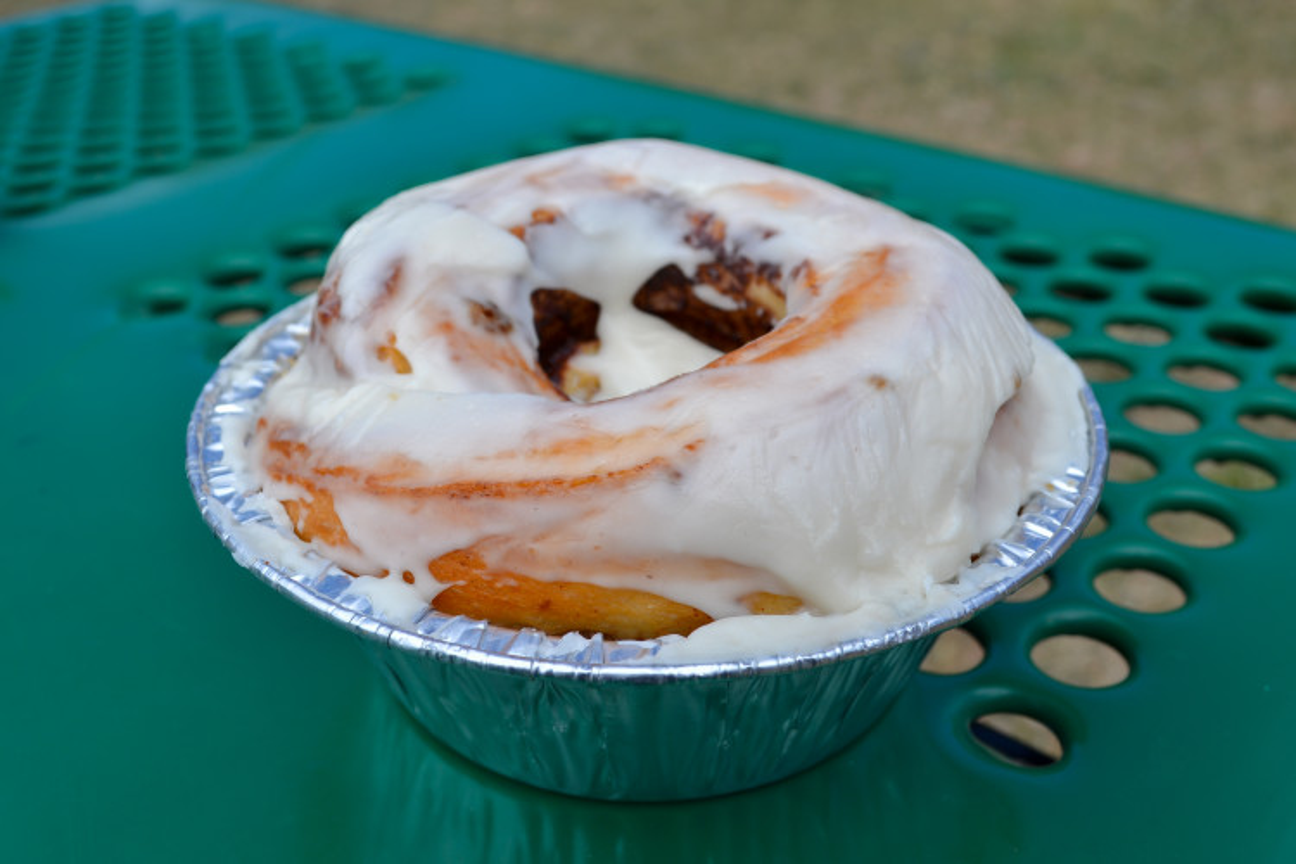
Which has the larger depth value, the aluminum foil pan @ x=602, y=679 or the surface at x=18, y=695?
the surface at x=18, y=695
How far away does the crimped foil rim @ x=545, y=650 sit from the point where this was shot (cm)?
23.3 centimetres
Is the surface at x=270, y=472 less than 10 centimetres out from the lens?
no
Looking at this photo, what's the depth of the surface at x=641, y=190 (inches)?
11.8 inches
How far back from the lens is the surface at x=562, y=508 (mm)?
238 millimetres
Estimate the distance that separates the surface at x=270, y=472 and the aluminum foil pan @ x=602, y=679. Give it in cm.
6.3 centimetres
